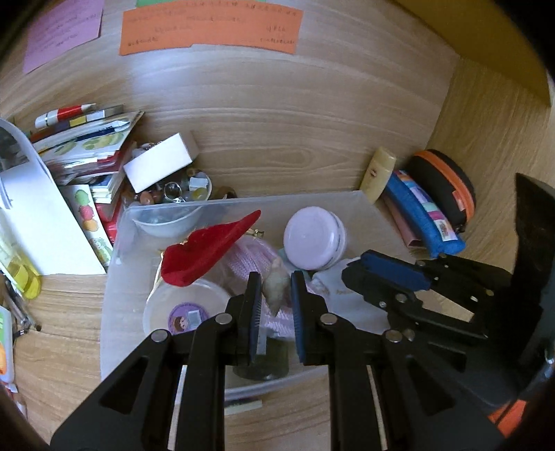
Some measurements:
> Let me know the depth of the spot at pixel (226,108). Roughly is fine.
9 inches
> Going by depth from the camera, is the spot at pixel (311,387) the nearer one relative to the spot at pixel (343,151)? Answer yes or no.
Yes
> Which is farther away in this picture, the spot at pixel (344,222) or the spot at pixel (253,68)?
The spot at pixel (344,222)
